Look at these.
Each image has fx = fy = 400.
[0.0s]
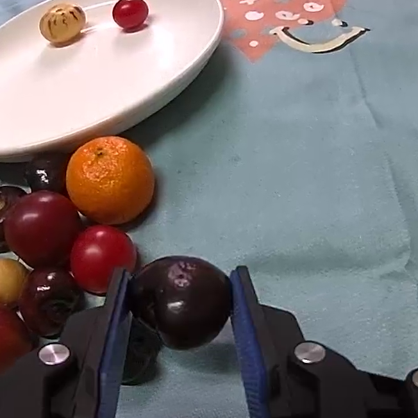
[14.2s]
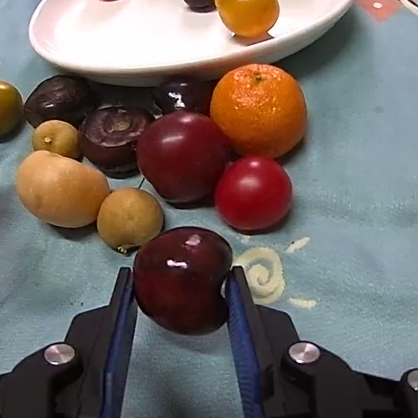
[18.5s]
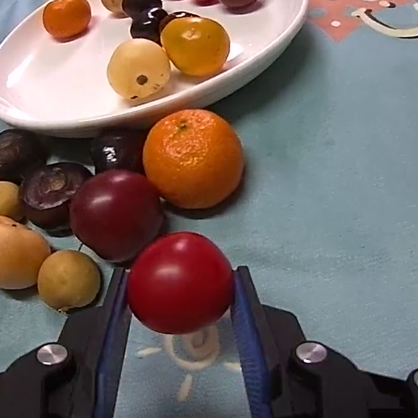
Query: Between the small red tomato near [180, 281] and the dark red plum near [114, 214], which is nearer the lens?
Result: The small red tomato
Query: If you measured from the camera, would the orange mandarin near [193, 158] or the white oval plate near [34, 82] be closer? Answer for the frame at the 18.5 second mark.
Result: The orange mandarin
